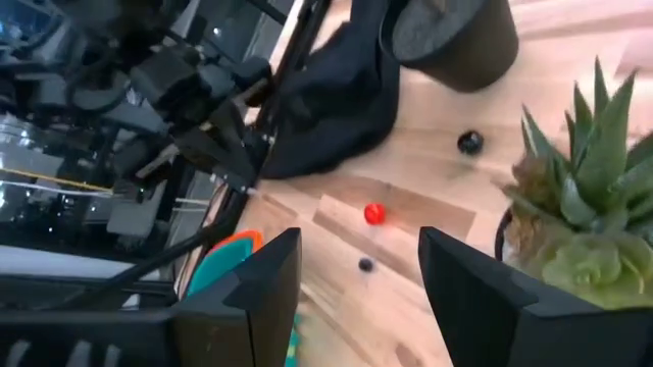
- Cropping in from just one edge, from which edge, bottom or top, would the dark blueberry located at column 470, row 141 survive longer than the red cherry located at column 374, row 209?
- Bottom
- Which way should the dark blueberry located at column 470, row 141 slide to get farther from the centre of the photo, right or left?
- Right
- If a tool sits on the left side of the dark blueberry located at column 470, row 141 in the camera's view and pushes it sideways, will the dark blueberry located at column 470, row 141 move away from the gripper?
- Yes
